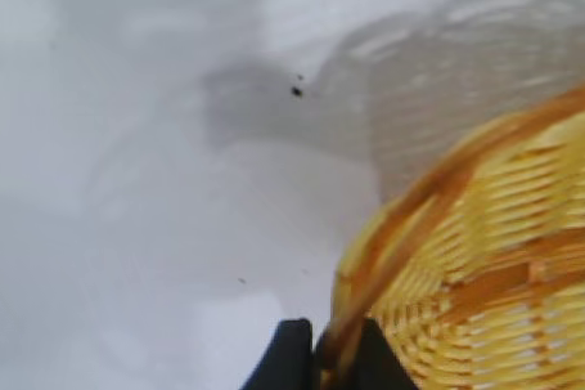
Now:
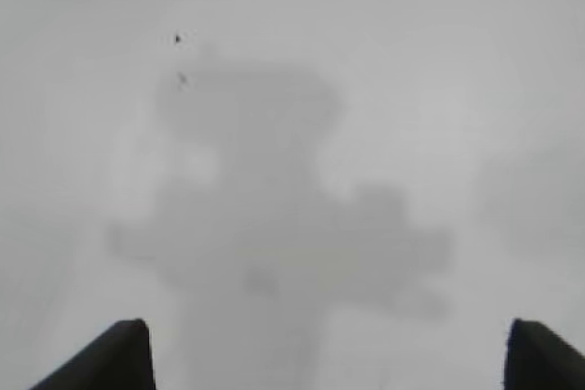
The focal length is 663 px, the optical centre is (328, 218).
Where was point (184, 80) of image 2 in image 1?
out of view
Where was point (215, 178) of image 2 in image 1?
out of view
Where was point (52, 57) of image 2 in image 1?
out of view
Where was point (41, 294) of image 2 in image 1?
out of view
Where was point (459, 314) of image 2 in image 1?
out of view
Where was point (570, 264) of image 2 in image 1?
out of view
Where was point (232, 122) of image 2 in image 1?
out of view
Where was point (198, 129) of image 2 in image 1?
out of view
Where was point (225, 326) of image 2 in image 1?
out of view
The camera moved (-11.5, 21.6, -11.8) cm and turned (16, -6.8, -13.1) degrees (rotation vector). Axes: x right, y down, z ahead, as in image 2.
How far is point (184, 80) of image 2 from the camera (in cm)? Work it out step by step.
Same point in image 1: out of view, so can't triangulate
Estimated depth ~ 33.5 cm
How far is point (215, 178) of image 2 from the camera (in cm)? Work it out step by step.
Same point in image 1: out of view, so can't triangulate
Estimated depth ~ 34.2 cm
